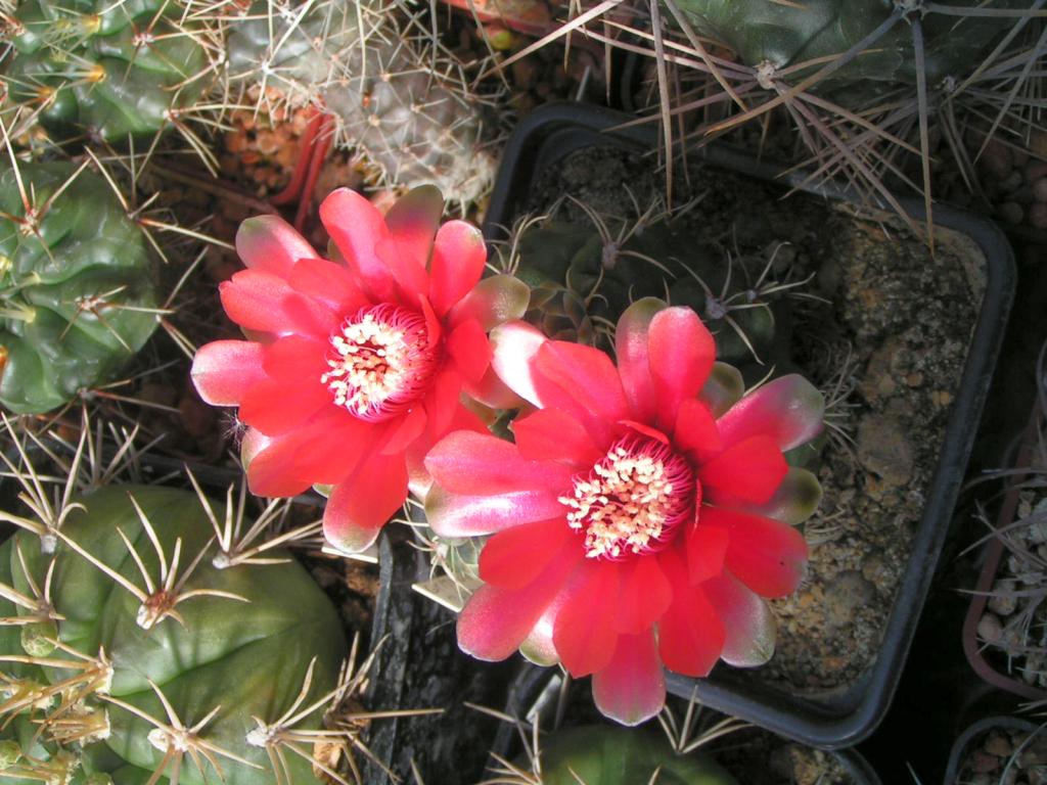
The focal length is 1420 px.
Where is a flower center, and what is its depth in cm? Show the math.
Position in the image: (631, 498)
Opposite edges: (585, 536), (683, 459)
Apparent span = √((683 - 585)² + (536 - 459)²) = 125 px
True span ≈ 1.5 cm
Distance from the camera = focal length × true span / apparent span = 1420 × 1.5 / 125 = 17.0 cm
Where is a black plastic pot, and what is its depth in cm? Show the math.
Position in the image: (951, 466)
Opposite edges: (626, 116), (893, 691)
Apparent span = √((893 - 626)² + (691 - 116)²) = 634 px
True span ≈ 9.7 cm
Distance from the camera = focal length × true span / apparent span = 1420 × 9.7 / 634 = 21.7 cm
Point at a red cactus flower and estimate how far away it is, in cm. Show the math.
Position in the image: (629, 509)
Opposite edges: (560, 659), (708, 333)
Apparent span = √((708 - 560)² + (659 - 333)²) = 358 px
True span ≈ 4.2 cm
Distance from the camera = focal length × true span / apparent span = 1420 × 4.2 / 358 = 16.7 cm
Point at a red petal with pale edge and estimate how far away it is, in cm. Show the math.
Position in the image: (491, 467)
Opposite edges: (426, 458), (570, 479)
Apparent span = √((570 - 426)² + (479 - 458)²) = 146 px
True span ≈ 1.7 cm
Distance from the camera = focal length × true span / apparent span = 1420 × 1.7 / 146 = 16.5 cm
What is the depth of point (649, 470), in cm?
16.5
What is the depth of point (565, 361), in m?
0.160
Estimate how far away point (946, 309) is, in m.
0.225
